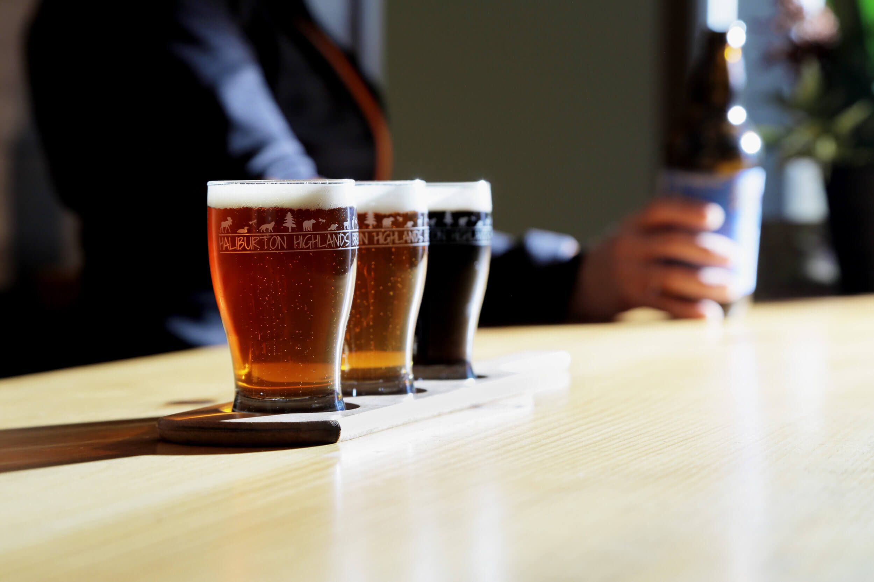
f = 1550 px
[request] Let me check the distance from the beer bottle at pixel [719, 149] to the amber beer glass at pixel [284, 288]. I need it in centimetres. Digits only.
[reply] 54.9
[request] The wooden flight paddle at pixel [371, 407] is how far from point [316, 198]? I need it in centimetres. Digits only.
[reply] 10.1
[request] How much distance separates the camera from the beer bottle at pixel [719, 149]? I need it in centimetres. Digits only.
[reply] 115.9
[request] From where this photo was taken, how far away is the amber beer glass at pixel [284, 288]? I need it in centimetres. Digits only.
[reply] 69.9
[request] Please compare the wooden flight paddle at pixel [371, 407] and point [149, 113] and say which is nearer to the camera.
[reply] wooden flight paddle at pixel [371, 407]
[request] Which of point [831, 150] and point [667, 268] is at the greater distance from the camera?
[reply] point [831, 150]
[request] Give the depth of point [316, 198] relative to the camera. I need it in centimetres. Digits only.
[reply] 69.9
